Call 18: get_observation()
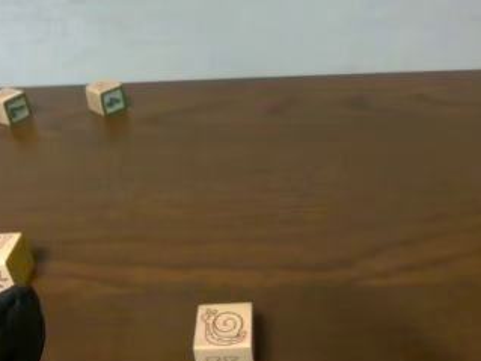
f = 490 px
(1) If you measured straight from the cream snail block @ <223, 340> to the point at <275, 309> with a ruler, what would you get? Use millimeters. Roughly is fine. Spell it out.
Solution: fifty-nine millimetres
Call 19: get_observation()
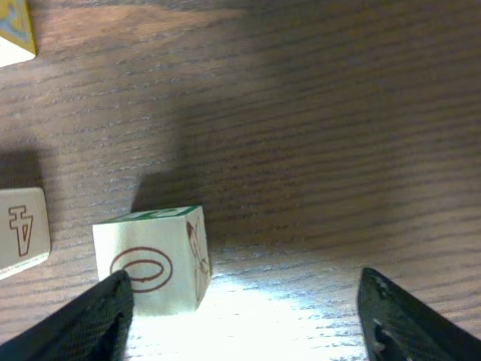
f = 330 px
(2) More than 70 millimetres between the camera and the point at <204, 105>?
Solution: yes
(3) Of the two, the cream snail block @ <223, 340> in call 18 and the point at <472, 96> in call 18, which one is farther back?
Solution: the point at <472, 96> in call 18
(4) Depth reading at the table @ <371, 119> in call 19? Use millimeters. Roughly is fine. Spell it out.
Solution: one hundred twenty-one millimetres
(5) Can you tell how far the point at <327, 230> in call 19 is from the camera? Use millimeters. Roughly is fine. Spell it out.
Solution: one hundred twenty-three millimetres
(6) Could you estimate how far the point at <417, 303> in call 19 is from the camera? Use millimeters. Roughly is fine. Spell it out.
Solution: seventy-six millimetres
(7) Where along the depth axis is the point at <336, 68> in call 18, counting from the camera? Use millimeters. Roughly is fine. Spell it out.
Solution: five hundred ninety-seven millimetres
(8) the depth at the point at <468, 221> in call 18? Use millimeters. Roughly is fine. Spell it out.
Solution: three hundred fifty-nine millimetres
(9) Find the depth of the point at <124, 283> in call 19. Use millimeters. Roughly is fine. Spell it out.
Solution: ninety-four millimetres
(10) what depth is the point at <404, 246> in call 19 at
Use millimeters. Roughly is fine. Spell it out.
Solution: one hundred twenty-one millimetres
